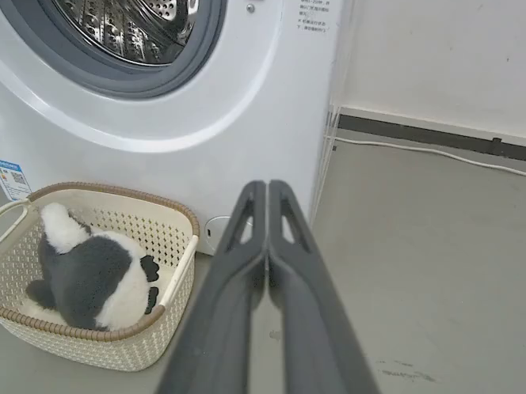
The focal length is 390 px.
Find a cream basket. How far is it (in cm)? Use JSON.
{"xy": [127, 211], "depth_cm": 64.7}
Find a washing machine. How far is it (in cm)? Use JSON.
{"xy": [123, 13], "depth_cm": 74.2}
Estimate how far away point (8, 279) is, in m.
0.588
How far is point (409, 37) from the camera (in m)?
0.879
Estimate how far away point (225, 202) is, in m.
0.587
